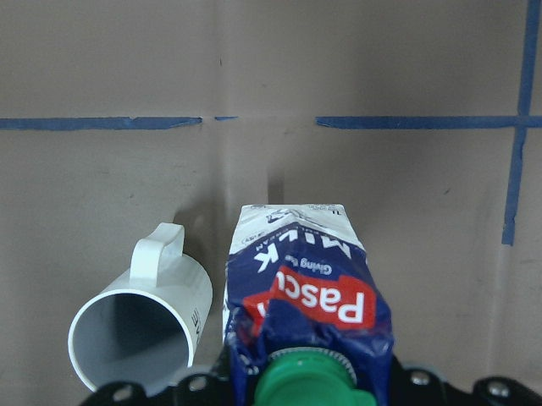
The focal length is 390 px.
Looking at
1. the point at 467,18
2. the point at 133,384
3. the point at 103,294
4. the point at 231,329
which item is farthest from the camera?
the point at 467,18

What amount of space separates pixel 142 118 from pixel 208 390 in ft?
0.826

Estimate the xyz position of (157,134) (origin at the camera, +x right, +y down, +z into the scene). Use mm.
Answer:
(-93, -57, 318)

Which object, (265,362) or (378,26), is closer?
(265,362)

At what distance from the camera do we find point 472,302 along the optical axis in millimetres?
343

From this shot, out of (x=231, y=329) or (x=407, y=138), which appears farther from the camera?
(x=407, y=138)

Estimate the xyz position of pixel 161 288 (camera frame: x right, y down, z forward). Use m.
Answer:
(-0.072, 0.055, 0.257)

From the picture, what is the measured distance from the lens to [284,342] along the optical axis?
0.123m

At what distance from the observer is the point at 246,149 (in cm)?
32.0

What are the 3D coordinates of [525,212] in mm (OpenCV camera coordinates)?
(212, 7, 328)

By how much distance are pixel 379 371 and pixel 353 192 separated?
215 mm

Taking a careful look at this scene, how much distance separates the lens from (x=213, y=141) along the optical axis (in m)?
0.318

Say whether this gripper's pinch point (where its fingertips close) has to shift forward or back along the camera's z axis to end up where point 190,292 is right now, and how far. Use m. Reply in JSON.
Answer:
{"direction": "forward", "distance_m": 0.121}

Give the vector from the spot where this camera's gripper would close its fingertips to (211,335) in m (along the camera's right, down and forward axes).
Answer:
(-0.066, 0.059, 0.190)

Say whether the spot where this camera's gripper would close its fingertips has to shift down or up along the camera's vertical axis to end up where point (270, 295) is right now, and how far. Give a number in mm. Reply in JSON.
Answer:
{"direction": "up", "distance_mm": 26}

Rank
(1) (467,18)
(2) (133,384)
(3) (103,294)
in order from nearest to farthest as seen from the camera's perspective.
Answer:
(2) (133,384) → (3) (103,294) → (1) (467,18)

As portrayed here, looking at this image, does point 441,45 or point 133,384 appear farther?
point 441,45

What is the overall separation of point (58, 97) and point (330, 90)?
0.709ft

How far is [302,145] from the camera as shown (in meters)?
0.319

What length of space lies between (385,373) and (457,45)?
0.898 ft

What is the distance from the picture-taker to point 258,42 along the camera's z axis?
0.303 metres

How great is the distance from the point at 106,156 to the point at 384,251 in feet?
0.806

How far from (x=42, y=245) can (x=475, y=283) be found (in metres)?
0.375

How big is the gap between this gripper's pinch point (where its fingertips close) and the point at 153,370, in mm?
177

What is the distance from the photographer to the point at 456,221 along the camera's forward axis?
13.01 inches

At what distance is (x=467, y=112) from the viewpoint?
313 millimetres

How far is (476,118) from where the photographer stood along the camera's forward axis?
0.314 metres
